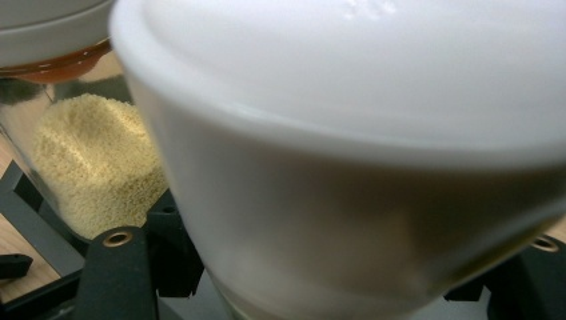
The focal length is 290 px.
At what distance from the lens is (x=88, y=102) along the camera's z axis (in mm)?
140

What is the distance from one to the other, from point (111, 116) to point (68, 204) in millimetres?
44

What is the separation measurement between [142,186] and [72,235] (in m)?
0.05

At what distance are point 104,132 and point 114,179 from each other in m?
0.03

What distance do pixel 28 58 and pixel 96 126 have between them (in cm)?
6.0

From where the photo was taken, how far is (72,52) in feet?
0.27

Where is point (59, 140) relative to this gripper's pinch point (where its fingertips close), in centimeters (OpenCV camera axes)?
(-10.4, -1.5, 1.1)

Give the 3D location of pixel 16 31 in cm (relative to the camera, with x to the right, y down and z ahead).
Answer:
(-6.6, -3.2, 7.1)

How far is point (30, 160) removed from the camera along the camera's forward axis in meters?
0.12

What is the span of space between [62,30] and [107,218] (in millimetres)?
82

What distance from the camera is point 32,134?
0.12m

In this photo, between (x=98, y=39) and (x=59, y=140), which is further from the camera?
(x=59, y=140)

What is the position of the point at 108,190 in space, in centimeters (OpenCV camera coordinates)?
(-7.2, 1.3, 12.0)

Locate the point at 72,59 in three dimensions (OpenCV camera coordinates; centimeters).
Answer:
(-6.1, -2.9, 8.4)

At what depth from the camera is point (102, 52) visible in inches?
3.10

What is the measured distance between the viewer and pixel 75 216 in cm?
12.8

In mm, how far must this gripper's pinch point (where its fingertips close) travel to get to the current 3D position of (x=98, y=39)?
80

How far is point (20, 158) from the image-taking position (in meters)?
0.12

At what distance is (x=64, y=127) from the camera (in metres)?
0.13

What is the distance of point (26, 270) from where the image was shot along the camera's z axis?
10.56 inches
